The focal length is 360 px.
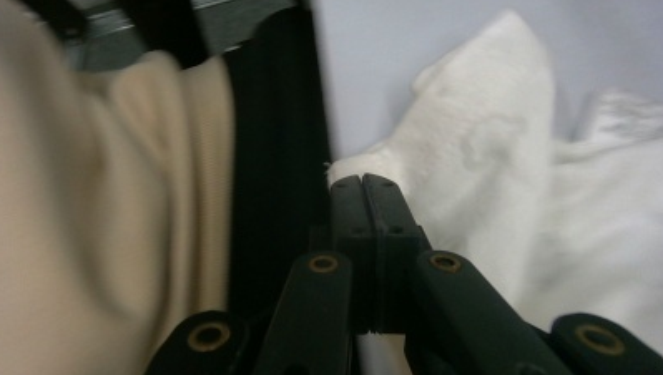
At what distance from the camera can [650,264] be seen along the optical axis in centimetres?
9.4

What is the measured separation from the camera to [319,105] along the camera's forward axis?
21.9 cm

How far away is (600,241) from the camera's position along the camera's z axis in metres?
0.097

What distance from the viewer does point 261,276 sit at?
0.632 feet

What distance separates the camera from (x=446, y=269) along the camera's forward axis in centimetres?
6.9

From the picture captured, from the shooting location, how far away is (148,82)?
0.232 metres

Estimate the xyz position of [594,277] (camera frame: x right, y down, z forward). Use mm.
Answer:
(68, 24, 94)

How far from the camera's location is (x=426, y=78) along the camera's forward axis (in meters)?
0.130

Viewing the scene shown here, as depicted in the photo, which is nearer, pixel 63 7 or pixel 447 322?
pixel 447 322

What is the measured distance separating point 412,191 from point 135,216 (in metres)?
0.130

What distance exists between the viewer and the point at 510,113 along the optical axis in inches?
4.94

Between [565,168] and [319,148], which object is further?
[319,148]

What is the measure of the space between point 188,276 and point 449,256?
0.147 meters

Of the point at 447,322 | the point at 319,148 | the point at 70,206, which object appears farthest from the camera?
the point at 319,148

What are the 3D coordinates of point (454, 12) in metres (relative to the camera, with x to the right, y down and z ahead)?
(0.051, -0.073, 0.149)

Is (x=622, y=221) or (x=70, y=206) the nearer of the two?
(x=622, y=221)

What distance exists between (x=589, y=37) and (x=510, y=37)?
1.08 inches

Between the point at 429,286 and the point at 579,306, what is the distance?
0.054 meters

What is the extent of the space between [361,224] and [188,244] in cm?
13.1

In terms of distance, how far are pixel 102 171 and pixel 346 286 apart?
169 millimetres

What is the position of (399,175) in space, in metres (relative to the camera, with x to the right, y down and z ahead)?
(0.022, -0.004, 0.115)

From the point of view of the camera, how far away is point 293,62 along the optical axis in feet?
0.784

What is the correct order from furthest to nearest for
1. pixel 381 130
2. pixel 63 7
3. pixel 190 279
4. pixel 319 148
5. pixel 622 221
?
pixel 63 7
pixel 319 148
pixel 190 279
pixel 381 130
pixel 622 221
